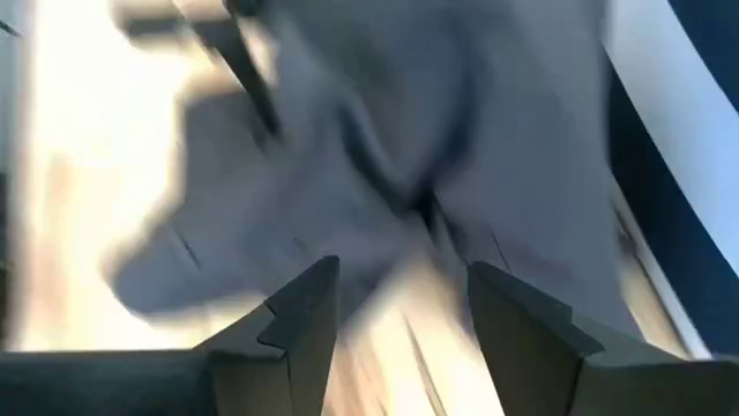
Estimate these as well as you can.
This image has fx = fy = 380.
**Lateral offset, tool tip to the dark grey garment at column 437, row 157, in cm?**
Right by 4 centimeters

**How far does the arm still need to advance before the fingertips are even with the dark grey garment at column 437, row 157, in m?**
0.18 meters

